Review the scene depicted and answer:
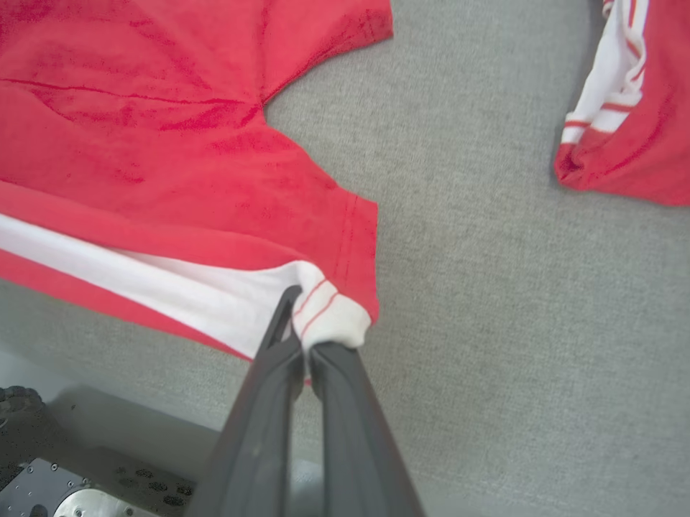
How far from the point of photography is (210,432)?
7.62 inches

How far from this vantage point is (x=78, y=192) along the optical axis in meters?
0.20

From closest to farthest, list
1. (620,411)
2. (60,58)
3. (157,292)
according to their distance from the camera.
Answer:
(157,292) → (620,411) → (60,58)

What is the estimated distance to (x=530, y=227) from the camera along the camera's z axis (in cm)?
20.8

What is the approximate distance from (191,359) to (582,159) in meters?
0.24

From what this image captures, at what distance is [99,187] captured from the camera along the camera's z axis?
20.7 centimetres

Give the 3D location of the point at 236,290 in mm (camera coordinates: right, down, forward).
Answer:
(-46, 13, 144)

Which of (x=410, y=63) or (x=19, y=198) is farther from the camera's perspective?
(x=410, y=63)

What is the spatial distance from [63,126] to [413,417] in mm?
276

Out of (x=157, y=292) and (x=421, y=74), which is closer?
(x=157, y=292)

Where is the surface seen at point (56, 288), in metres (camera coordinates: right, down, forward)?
(-0.138, 0.014, 0.155)

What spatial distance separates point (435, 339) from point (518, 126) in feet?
0.45

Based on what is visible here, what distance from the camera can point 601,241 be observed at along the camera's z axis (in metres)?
0.20

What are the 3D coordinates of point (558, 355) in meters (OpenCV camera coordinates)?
(0.116, 0.053, 0.194)

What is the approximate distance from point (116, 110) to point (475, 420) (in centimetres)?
28.7

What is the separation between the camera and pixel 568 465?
18.4 centimetres

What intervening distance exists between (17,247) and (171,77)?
13.9 centimetres

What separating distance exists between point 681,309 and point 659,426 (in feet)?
0.21

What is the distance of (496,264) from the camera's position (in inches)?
8.03

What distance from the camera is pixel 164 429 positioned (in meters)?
0.19

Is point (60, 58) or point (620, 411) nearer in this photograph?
point (620, 411)

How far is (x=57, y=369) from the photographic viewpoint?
0.665 ft

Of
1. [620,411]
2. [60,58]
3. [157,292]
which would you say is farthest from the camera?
[60,58]
